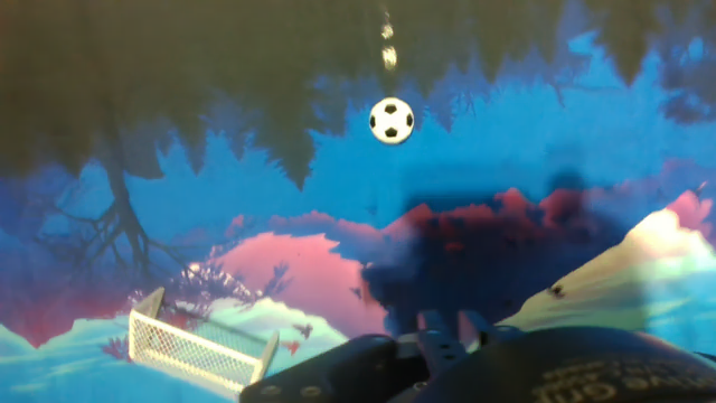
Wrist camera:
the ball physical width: 34 mm.
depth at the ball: 391 mm.
